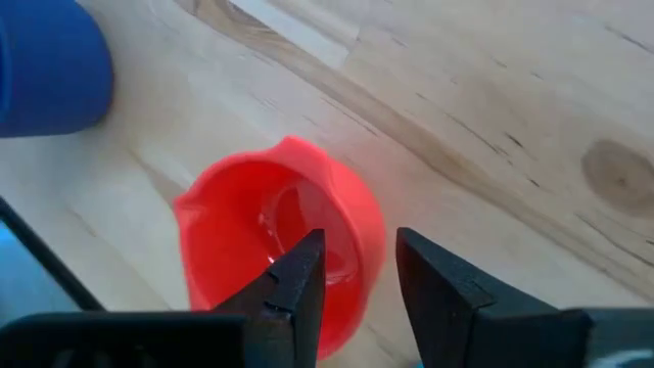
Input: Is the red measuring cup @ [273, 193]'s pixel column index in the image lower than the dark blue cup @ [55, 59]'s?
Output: No.
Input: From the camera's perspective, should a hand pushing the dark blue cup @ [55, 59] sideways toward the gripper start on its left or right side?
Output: Left.
